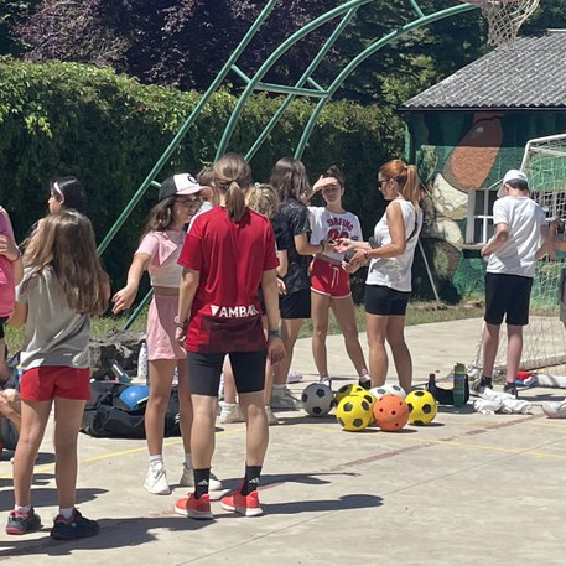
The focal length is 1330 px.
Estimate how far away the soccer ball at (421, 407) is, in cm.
1003.1
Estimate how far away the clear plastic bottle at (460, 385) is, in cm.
1096.1
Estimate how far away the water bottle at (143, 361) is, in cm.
1057.4
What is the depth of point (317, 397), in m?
10.27
